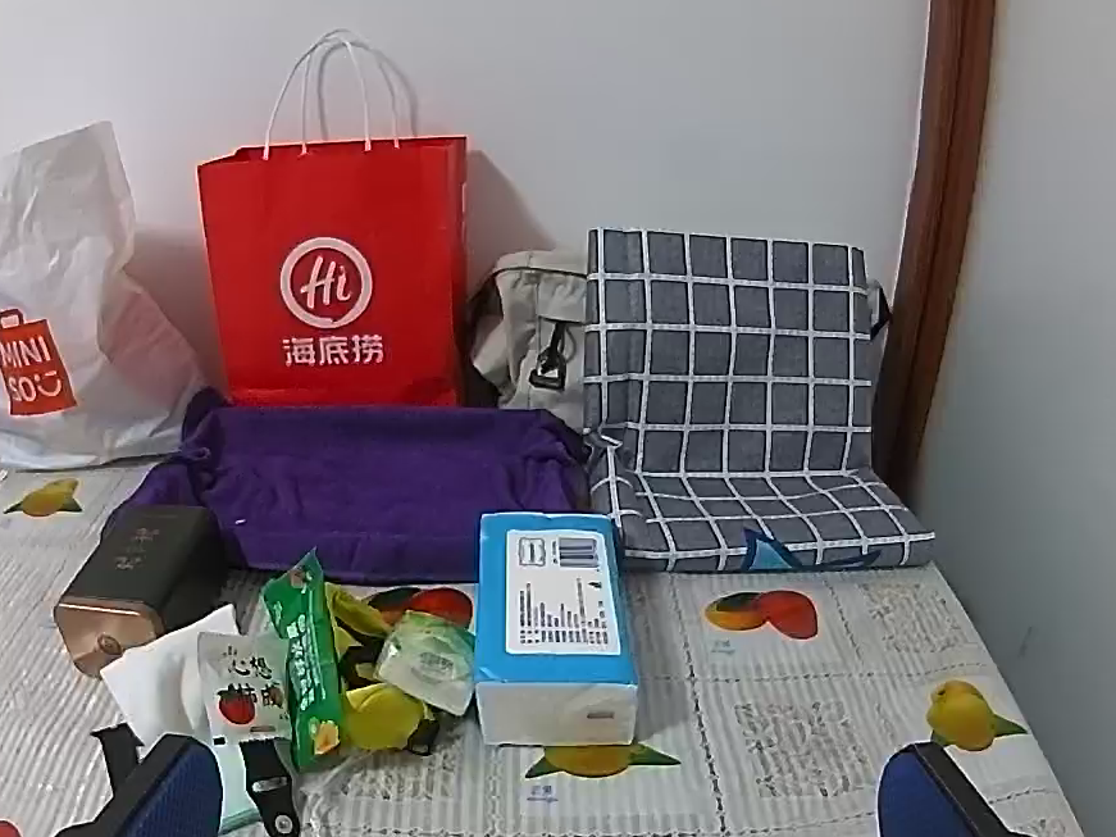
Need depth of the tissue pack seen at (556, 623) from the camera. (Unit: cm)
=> 45.3 cm.
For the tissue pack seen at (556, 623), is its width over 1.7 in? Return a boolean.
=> True
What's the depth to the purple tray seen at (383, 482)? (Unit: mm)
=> 675 mm.
